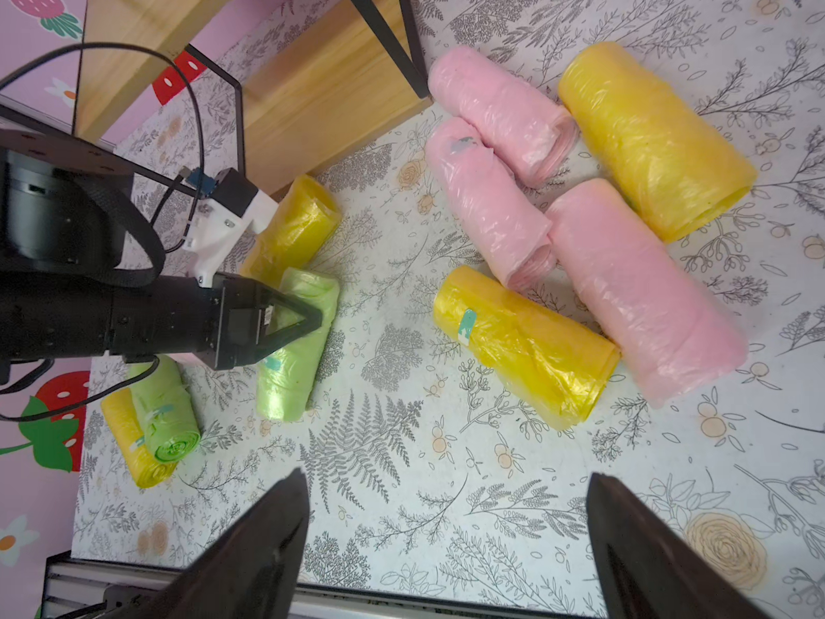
Q: Which way would a fan aimed from the yellow roll near column 682, row 175 at the pale pink roll near column 527, row 127 push the air, right or left as seen by the camera?
A: Left.
Q: A pointer held at the pale pink roll near column 527, row 127 should indicate the yellow roll near column 682, row 175. Which way in the image does it aim horizontally, left or right?
A: Right.
Q: If you faced the camera, which of your ears, left or right, would be farther from the light green roll near column 286, row 370?
A: Left.
Q: Someone says the yellow roll near column 682, row 175 is nearer to the camera than the light green roll near column 286, row 370. Are they right?
A: Yes.
Q: Suppose the right side of the image were blacked out. Would the light green roll near column 286, row 370 be hidden?
A: No.
Q: A rangefinder aimed at the yellow roll near column 682, row 175 accidentally measured the light green roll near column 286, row 370 instead. Is the resulting reading for the yellow roll near column 682, row 175 too low or too high?
A: Too high.
